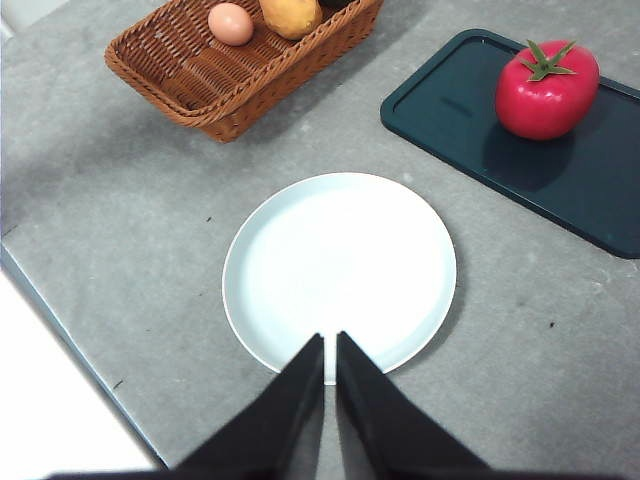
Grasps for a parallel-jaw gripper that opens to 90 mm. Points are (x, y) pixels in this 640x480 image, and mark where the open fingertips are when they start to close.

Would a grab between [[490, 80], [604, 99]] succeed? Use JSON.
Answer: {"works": true}

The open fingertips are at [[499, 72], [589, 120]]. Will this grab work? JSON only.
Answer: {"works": true}

